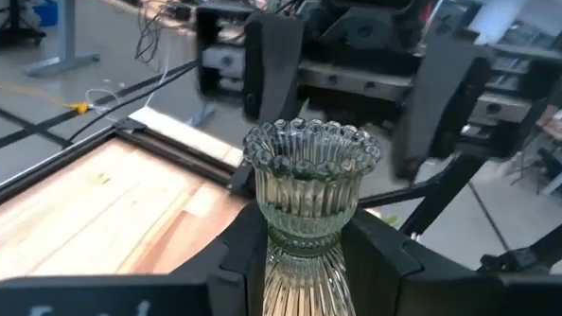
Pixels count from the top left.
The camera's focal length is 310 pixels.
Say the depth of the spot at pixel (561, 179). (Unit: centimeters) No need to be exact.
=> 433 centimeters
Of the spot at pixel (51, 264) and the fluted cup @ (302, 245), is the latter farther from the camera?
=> no
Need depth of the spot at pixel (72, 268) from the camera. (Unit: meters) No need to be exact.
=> 0.46 meters
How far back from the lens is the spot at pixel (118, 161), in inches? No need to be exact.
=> 27 inches
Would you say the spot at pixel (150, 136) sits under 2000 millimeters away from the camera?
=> yes
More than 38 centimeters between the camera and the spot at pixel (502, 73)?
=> no
